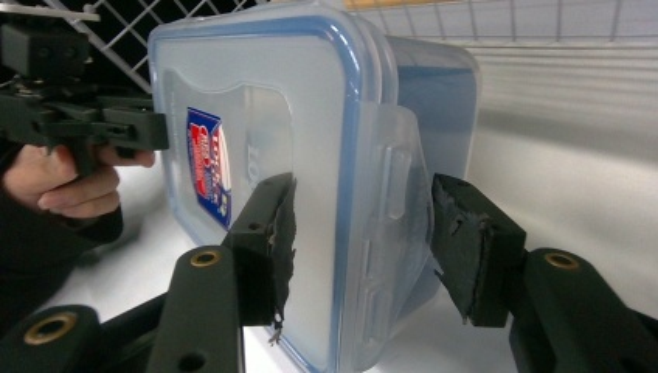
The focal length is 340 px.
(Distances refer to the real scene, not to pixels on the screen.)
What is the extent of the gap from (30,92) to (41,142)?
40mm

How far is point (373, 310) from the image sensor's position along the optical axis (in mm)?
91

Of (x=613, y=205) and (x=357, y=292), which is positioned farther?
(x=613, y=205)

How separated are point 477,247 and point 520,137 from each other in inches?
5.21

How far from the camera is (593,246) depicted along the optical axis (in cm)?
13.4

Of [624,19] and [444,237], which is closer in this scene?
[444,237]

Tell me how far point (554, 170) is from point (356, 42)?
0.444 ft

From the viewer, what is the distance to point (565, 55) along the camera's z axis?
0.195m

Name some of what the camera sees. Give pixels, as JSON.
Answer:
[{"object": "box", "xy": [256, 86]}]

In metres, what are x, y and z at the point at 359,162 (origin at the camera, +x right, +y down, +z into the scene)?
(0.007, -0.005, 0.077)

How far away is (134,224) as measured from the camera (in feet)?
1.135

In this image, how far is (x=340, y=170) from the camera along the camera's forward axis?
0.080 metres

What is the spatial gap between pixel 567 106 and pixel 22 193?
0.391 meters

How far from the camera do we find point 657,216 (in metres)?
0.130

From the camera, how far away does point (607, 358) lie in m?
0.047

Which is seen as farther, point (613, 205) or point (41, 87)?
point (41, 87)

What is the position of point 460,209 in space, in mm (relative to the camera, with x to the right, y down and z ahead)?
(32, 6, 81)

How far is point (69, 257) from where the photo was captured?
0.333m
